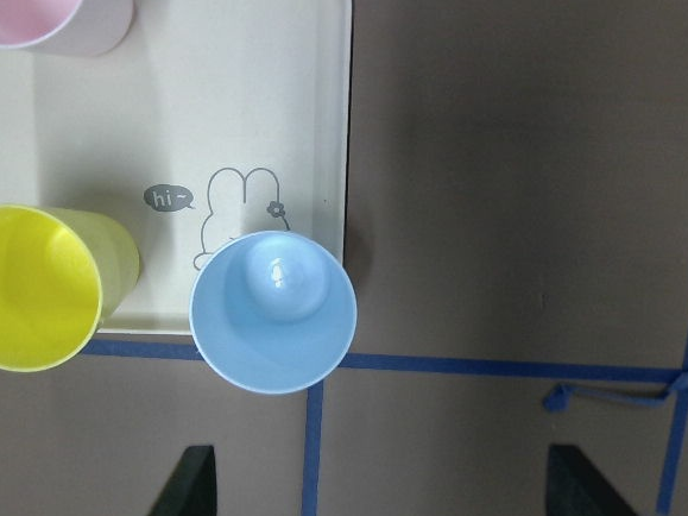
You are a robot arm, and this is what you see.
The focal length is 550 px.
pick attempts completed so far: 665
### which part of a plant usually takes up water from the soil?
the roots usually take up water from the soil.

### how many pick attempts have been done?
665 pick attempts

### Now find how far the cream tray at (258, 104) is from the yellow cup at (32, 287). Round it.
Around 16cm.

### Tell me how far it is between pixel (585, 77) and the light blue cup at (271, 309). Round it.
Roughly 22cm.

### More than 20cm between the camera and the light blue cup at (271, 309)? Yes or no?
yes

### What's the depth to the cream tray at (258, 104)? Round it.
That's 31cm.

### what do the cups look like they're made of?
they seem to be made of plastic.

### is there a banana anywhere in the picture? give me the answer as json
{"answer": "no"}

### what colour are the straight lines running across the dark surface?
the lines are blue.

